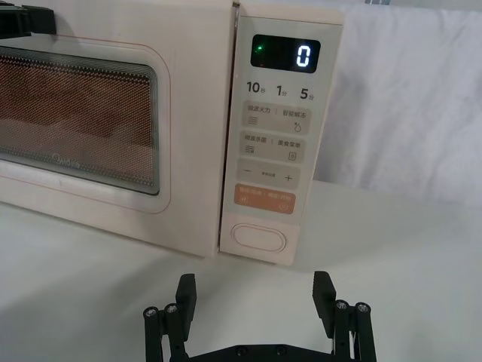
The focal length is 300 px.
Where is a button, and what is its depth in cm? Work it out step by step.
Position in the image: (257, 238)
Edge pixels: (231, 231), (285, 243)
Size in the image = √((285 - 231)² + (243 - 231)²) = 55 px
Physical size ≈ 5.8 cm
Distance from the camera = focal length × physical size / size in the image = 300 × 5.8 / 55 = 31.6 cm
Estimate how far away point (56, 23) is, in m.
0.259
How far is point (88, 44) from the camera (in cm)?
26.3
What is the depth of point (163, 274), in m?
0.308
